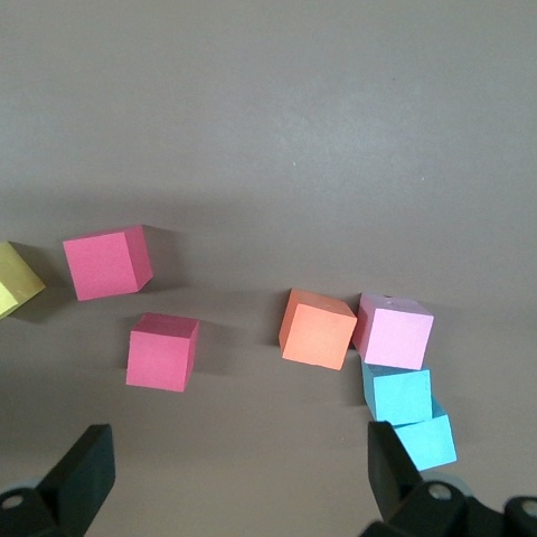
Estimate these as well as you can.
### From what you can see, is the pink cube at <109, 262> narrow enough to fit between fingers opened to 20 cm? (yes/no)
Yes

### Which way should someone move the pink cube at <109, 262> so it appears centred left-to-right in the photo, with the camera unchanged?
Right

